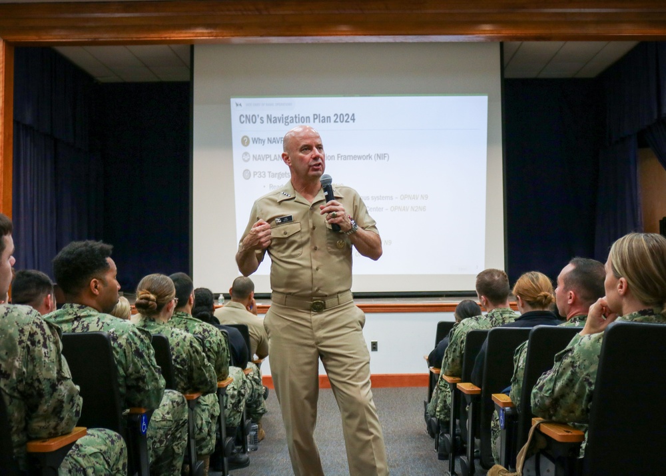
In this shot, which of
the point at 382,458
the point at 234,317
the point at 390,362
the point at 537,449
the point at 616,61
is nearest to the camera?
the point at 537,449

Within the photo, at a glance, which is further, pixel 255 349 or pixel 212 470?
pixel 255 349

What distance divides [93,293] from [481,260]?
468cm

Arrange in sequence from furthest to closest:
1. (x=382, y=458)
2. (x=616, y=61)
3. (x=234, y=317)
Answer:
(x=616, y=61), (x=234, y=317), (x=382, y=458)

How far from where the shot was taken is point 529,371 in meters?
1.95

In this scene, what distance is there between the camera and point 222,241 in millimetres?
6145

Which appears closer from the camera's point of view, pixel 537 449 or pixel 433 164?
pixel 537 449

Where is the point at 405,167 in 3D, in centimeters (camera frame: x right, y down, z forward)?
(73, -71, 614)

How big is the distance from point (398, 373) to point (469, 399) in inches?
130

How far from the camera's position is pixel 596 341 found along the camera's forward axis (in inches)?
59.5

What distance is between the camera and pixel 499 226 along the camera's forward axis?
6.12 meters

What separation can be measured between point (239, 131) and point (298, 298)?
166 inches

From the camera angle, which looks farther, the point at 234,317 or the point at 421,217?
the point at 421,217

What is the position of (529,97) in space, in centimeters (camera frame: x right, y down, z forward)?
(254, -182, 781)

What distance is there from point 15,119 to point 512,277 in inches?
236

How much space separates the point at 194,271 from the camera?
614 centimetres

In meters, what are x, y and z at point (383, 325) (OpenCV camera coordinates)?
(0.48, 0.84, 5.79)

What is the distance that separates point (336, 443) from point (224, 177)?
332 cm

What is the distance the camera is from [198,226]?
616 cm

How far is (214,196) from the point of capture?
6.18 m

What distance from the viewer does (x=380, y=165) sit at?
20.1ft

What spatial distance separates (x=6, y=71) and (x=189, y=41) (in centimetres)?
162

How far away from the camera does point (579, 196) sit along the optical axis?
25.7ft
